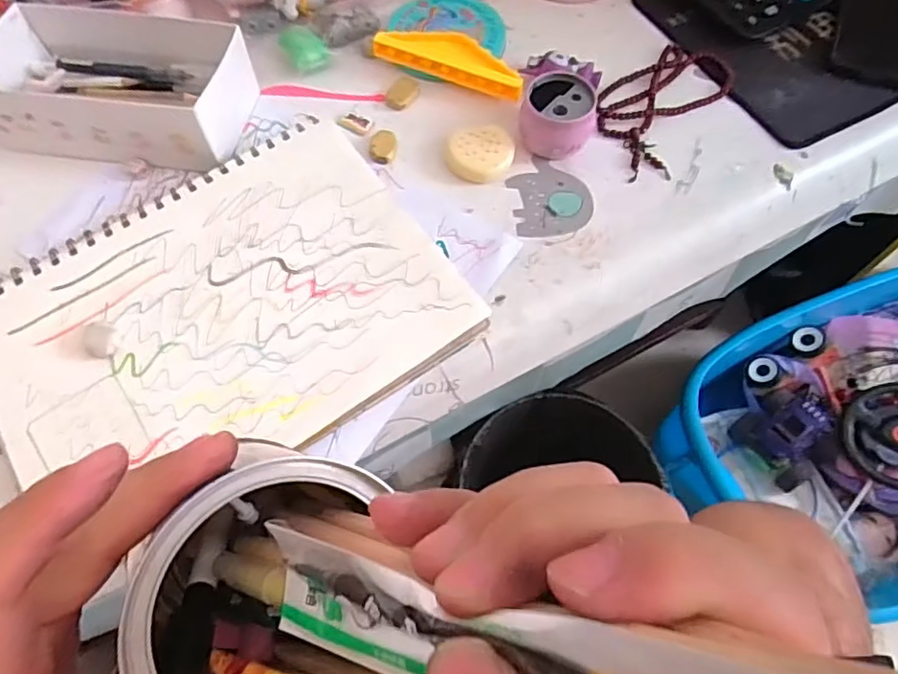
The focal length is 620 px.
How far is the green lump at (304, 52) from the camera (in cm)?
50.3
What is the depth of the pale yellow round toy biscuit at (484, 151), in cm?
46.1
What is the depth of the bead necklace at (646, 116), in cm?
49.2
